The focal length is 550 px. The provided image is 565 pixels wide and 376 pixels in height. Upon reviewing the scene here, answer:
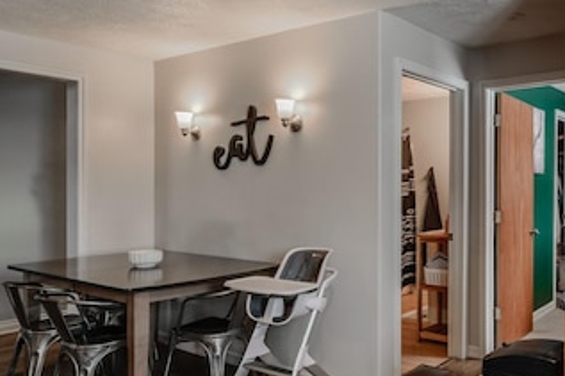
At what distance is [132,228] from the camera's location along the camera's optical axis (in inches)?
197

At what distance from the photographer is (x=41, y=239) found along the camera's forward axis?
576cm

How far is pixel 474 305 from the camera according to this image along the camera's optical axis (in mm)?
3978

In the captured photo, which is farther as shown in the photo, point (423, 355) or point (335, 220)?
point (423, 355)

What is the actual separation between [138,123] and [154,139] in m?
0.18

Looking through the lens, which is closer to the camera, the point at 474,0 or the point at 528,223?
the point at 474,0

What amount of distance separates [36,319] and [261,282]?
158 cm

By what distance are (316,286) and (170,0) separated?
1874 millimetres

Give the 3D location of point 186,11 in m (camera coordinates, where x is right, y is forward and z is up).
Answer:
(-0.55, 3.65, 1.08)

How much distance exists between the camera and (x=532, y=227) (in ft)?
14.2

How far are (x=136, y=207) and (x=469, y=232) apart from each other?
9.17ft

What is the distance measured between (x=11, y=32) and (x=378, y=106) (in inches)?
108

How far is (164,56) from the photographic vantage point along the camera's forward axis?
493cm

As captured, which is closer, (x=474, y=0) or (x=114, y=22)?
(x=474, y=0)

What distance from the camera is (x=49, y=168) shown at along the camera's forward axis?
5.84m

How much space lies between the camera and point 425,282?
4575 mm

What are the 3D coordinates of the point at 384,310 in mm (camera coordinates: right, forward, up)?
(627, 3308, -752)

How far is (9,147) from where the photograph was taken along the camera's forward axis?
5599 millimetres

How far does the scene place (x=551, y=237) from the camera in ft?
16.6

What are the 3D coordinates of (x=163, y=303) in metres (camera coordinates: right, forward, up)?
(-0.94, 4.84, -0.96)

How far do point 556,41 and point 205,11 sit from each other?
7.71 ft
